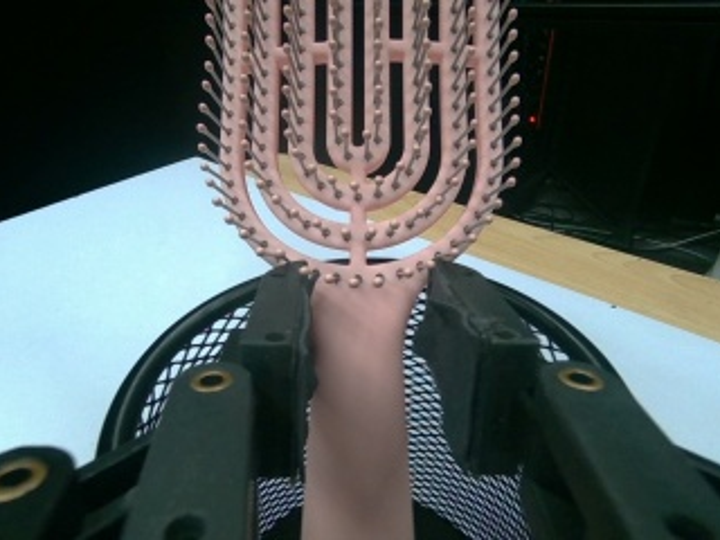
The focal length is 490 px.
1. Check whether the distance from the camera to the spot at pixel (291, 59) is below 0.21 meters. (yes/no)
yes
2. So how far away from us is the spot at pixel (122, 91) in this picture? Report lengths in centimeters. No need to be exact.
92
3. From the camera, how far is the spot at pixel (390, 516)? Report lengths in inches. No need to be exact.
3
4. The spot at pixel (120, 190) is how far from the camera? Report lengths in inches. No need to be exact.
16
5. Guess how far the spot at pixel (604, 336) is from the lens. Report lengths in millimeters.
245
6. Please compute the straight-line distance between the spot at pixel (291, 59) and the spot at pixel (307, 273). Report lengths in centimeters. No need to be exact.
4
